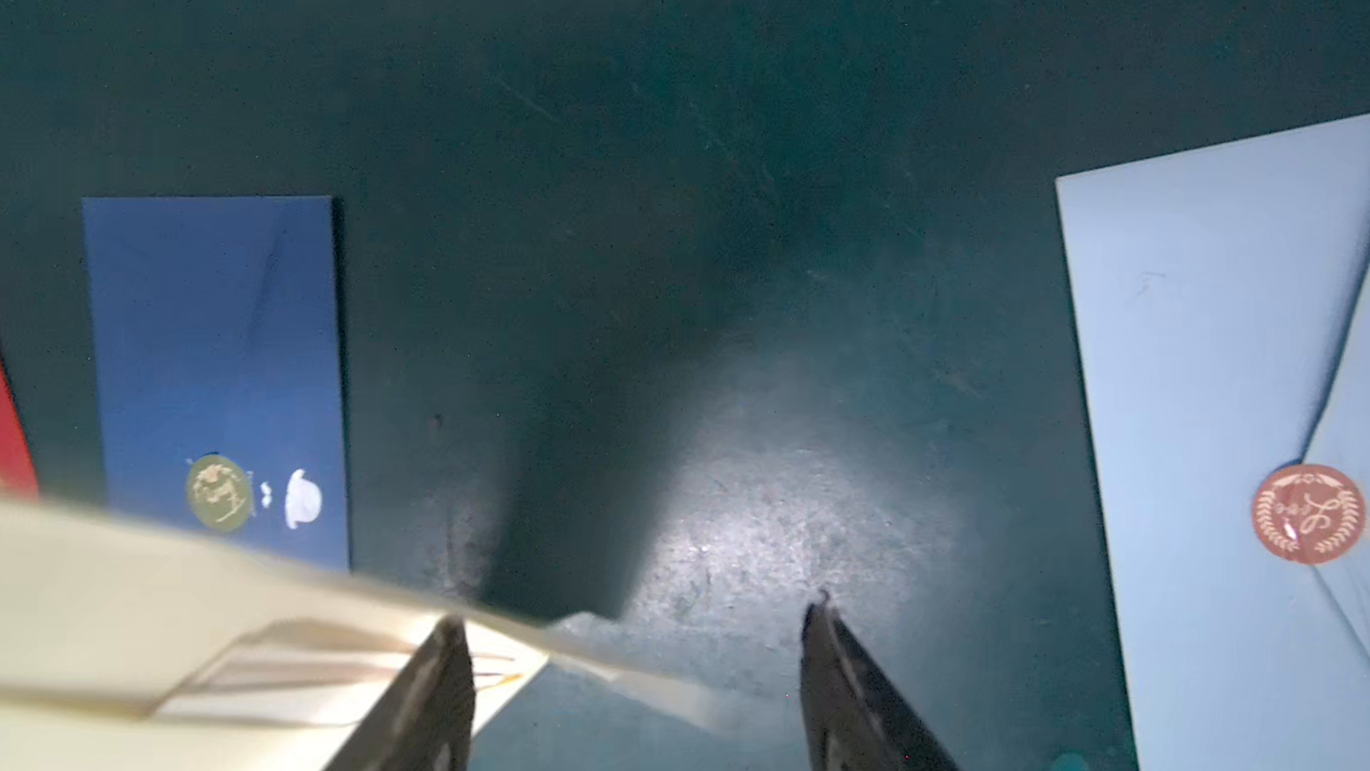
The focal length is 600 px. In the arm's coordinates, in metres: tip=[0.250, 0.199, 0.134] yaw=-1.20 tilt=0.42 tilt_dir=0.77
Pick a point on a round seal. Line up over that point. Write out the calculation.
Round seal: at (1309, 505)
Going straight down, the gripper lands at: (687, 434)
Gap right in the image ≈ 0.193 m
Gap up in the image ≈ -0.012 m
Image right, in the arm's axes = (cos(yaw), sin(yaw)) = (cos(-1.20), sin(-1.20)) = (0.362, -0.932)
Image up, in the arm's axes = (-sin(yaw), cos(yaw)) = (0.932, 0.362)
Move = gap right × image right + gap up × image up = 0.193 × (0.362, -0.932) + (-0.012) × (0.932, 0.362) = (0.059, -0.184) m
Goal = tip + move = (0.250, 0.199) + (0.059, -0.184) = (0.309, 0.015) m
Distance to move = √(0.059² + (-0.184)²) = 0.193 m
Already lined up (within 0.02 m)? 0.193 ≥ 0.02, so no
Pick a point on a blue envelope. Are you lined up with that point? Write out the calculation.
Blue envelope: at (213, 273)
Going straight down, the gripper lands at: (687, 434)
Gap right in the image ≈ -0.190 m
Gap up in the image ≈ 0.051 m
Image right, in the arm's axes = (cos(yaw), sin(yaw)) = (cos(-1.20), sin(-1.20)) = (0.362, -0.932)
Image up, in the arm's axes = (-sin(yaw), cos(yaw)) = (0.932, 0.362)
Move = gap right × image right + gap up × image up = -0.190 × (0.362, -0.932) + 0.051 × (0.932, 0.362) = (-0.021, 0.196) m
Goal = tip + move = (0.250, 0.199) + (-0.021, 0.196) = (0.229, 0.395) m
Distance to move = √((-0.021)² + 0.196²) = 0.197 m
Lined up (within 0.02 m)? 0.197 ≥ 0.02, so no
